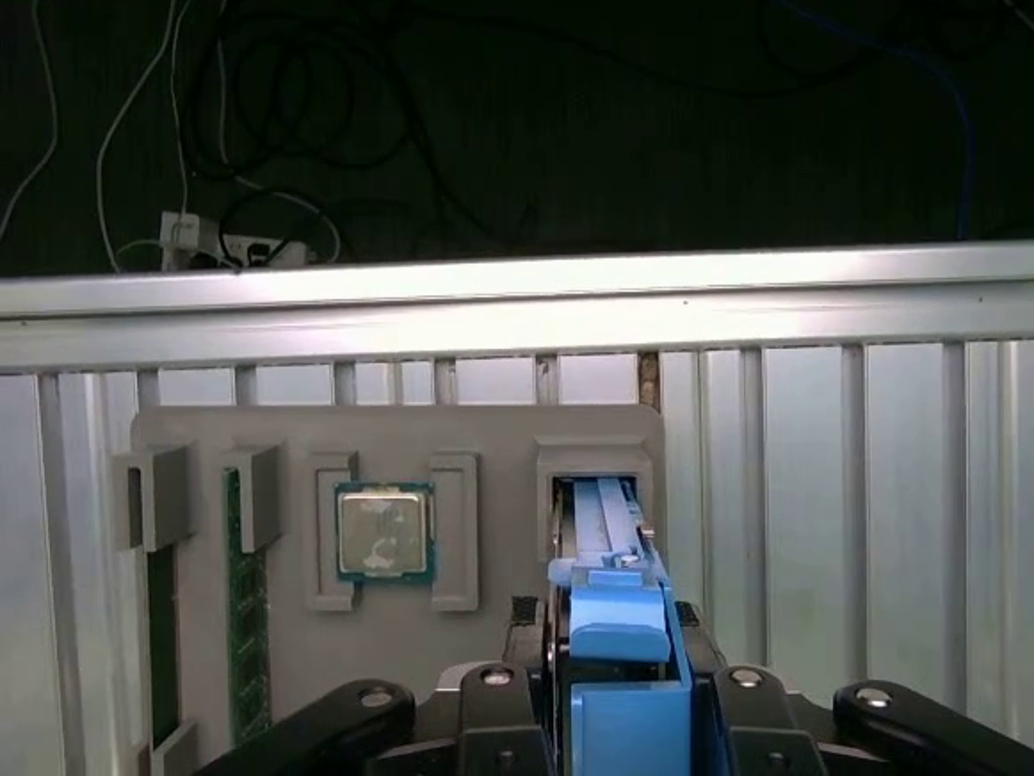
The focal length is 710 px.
How wide does the processor chip measure? (in centimetres) Just the number.
3.6
Tell me the distance from the camera to the disk. (in centimetres) Just the number.
12.7
Where along the depth axis is the grey holder tray, counting from the camera? (in centimetres) Just the number.
27.0
Give an estimate of the distance between the processor chip seen at (383, 533) and the grey holder tray seen at (481, 438). (in centimetres) Just the number.
5.0
From the camera, how far is the memory stick? (in centimetres) Just the number.
25.6
